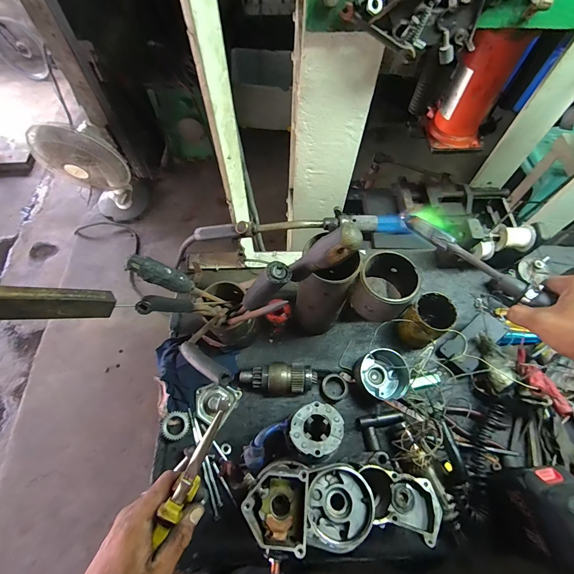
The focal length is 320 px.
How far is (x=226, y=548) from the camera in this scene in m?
0.515

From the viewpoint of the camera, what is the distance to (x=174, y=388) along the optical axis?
0.598 metres

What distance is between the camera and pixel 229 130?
402 millimetres

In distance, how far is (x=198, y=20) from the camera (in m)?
0.280

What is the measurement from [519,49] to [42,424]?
1952 mm

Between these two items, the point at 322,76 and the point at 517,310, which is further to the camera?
the point at 322,76

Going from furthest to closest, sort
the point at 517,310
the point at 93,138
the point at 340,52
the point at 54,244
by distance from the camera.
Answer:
the point at 54,244, the point at 93,138, the point at 340,52, the point at 517,310

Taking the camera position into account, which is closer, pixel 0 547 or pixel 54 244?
pixel 0 547

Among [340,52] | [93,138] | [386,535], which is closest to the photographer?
[340,52]

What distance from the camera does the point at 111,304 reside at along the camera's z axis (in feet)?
1.177

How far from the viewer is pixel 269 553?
13.49 inches

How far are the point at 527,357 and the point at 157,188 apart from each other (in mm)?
2063

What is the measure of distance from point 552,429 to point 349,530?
0.425 meters

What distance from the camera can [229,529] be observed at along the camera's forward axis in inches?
20.65

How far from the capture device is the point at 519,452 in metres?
0.575

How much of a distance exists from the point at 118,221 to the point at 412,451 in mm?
1975

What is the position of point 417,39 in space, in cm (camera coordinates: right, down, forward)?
(18.3, -34.7, 44.2)

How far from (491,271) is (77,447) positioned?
5.131ft

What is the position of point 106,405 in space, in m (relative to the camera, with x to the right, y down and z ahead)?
(-0.781, 0.513, 1.370)

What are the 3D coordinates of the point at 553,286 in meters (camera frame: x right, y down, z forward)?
(0.305, 0.000, 0.361)

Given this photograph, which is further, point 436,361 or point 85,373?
point 85,373

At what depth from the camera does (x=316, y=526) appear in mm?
418

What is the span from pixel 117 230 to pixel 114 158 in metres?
0.410
